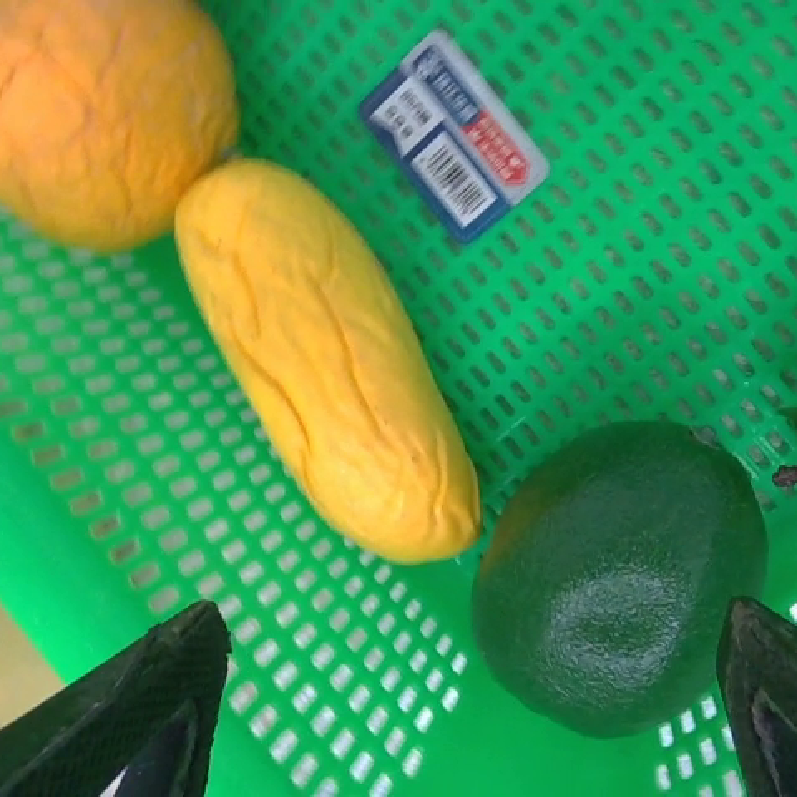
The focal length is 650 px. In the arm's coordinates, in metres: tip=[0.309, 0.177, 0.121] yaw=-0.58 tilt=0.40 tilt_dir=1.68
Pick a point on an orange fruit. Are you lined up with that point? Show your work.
Orange fruit: pixel (82, 108)
Going straight down, the gripper lands at: (538, 512)
Offset right in the picture ~ -0.110 m
Offset up in the picture ~ 0.097 m
Picture right, in the arm's axes = (cos(yaw), sin(yaw)) = (cos(-0.58), sin(-0.58)) = (0.836, -0.548)
Picture up, in the arm's axes = (-sin(yaw), cos(yaw)) = (0.548, 0.836)
Move = offset right * picture right + offset up * picture up = -0.110 * (0.836, -0.548) + 0.097 * (0.548, 0.836) = (-0.039, 0.141) m
New position = tip + move = (0.309, 0.177) + (-0.039, 0.141) = (0.270, 0.318) m
Length of the move = sqrt((-0.039)**2 + 0.141**2) = 0.146 m
Lined up (within 0.02 m)? 0.146 >= 0.02, so no
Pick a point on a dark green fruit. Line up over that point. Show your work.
Dark green fruit: pixel (625, 547)
Going straight down, the gripper lands at: (538, 512)
Offset right in the picture ~ 0.020 m
Offset up in the picture ~ -0.005 m
Picture right, in the arm's axes = (cos(yaw), sin(yaw)) = (cos(-0.58), sin(-0.58)) = (0.836, -0.548)
Picture up, in the arm's axes = (-sin(yaw), cos(yaw)) = (0.548, 0.836)
Move = offset right * picture right + offset up * picture up = 0.020 * (0.836, -0.548) + (-0.005) * (0.548, 0.836) = (0.014, -0.015) m
New position = tip + move = (0.309, 0.177) + (0.014, -0.015) = (0.323, 0.162) m
Length of the move = sqrt(0.014**2 + (-0.015)**2) = 0.021 m
Already lined up (within 0.02 m)? 0.021 >= 0.02, so no
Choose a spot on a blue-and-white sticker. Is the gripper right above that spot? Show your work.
Blue-and-white sticker: pixel (437, 115)
Going straight down, the gripper lands at: (538, 512)
Offset right in the picture ~ -0.039 m
Offset up in the picture ~ 0.103 m
Picture right, in the arm's axes = (cos(yaw), sin(yaw)) = (cos(-0.58), sin(-0.58)) = (0.836, -0.548)
Picture up, in the arm's axes = (-sin(yaw), cos(yaw)) = (0.548, 0.836)
Move = offset right * picture right + offset up * picture up = -0.039 * (0.836, -0.548) + 0.103 * (0.548, 0.836) = (0.024, 0.107) m
New position = tip + move = (0.309, 0.177) + (0.024, 0.107) = (0.333, 0.284) m
Length of the move = sqrt(0.024**2 + 0.107**2) = 0.110 m
Lined up (within 0.02 m)? 0.110 >= 0.02, so no
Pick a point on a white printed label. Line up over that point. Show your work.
White printed label: pixel (444, 166)
Going straight down, the gripper lands at: (538, 512)
Offset right in the picture ~ -0.036 m
Offset up in the picture ~ 0.088 m
Picture right, in the arm's axes = (cos(yaw), sin(yaw)) = (cos(-0.58), sin(-0.58)) = (0.836, -0.548)
Picture up, in the arm's axes = (-sin(yaw), cos(yaw)) = (0.548, 0.836)
Move = offset right * picture right + offset up * picture up = -0.036 * (0.836, -0.548) + 0.088 * (0.548, 0.836) = (0.018, 0.093) m
New position = tip + move = (0.309, 0.177) + (0.018, 0.093) = (0.327, 0.270) m
Length of the move = sqrt(0.018**2 + 0.093**2) = 0.095 m
Already lined up (within 0.02 m)? 0.095 >= 0.02, so no
